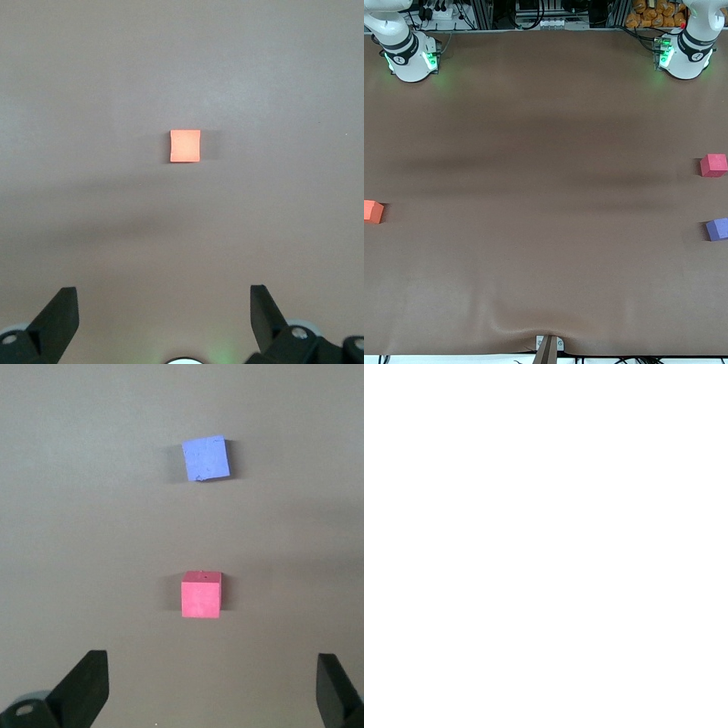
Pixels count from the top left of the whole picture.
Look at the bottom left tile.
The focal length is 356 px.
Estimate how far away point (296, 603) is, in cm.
62.0
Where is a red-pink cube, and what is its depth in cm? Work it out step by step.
Location: (202, 595)
Edge pixels: (201, 571), (201, 617)
Span in the image = 617 - 571 = 46 px
Physical span ≈ 7.8 cm
Depth = focal length · physical span / span in the image = 356 · 7.8 / 46 = 60.4 cm
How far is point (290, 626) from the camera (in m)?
0.629
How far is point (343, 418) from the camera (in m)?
0.562
